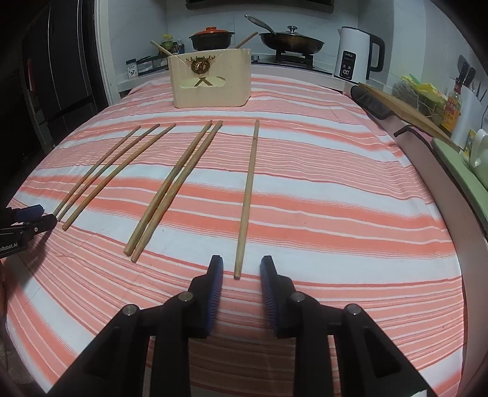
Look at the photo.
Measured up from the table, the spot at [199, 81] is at six centimetres.
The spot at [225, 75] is seven centimetres above the table.
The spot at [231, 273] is zero centimetres above the table.
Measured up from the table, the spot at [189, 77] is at seven centimetres.
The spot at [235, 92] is three centimetres above the table.
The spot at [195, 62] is ten centimetres above the table.
